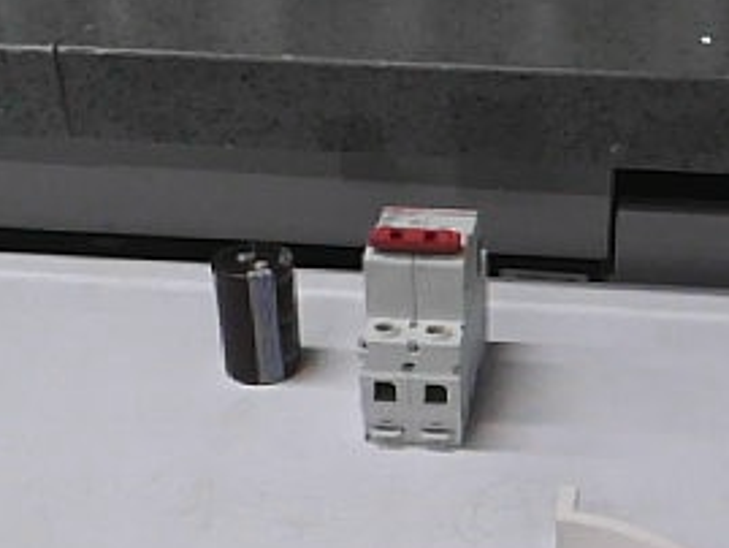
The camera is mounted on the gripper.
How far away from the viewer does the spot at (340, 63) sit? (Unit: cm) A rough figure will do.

54 centimeters

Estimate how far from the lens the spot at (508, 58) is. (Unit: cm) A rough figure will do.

54 centimeters

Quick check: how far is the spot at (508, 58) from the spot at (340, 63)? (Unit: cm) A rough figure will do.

7 centimeters

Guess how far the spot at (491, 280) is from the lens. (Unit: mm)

578 millimeters

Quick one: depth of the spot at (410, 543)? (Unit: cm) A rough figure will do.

41 centimeters

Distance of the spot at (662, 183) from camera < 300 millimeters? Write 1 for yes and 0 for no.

0

